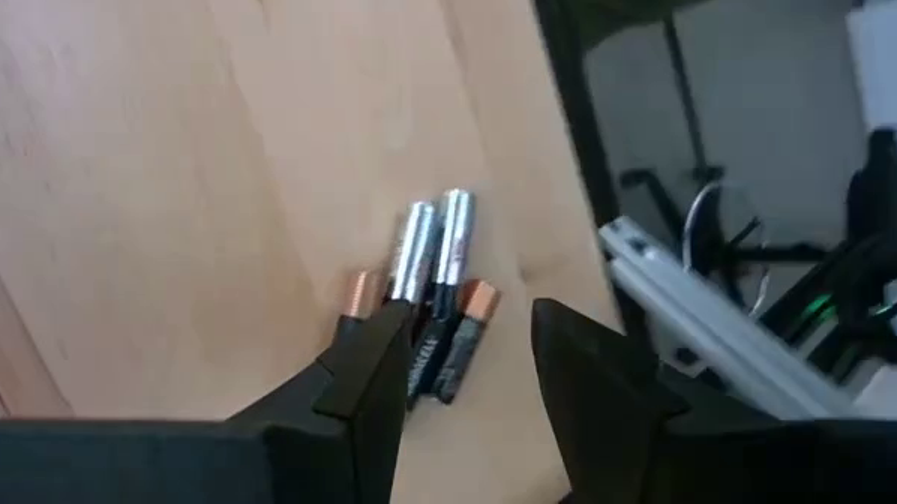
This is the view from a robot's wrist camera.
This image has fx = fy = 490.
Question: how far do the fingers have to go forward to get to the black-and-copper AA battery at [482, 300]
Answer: About 7 cm along the axis.

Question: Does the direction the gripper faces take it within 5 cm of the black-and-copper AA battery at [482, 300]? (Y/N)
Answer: Y

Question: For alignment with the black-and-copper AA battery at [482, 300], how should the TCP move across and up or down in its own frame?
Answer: It's 1 cm right and 3 cm down.

